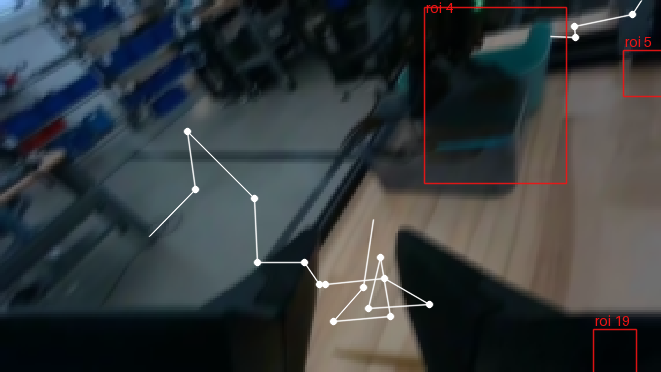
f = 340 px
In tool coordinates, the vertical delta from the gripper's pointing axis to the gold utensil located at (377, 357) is 20.0 cm down.
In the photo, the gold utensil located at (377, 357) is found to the right of the gripper.
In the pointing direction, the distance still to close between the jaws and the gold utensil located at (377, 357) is 14.4 cm.
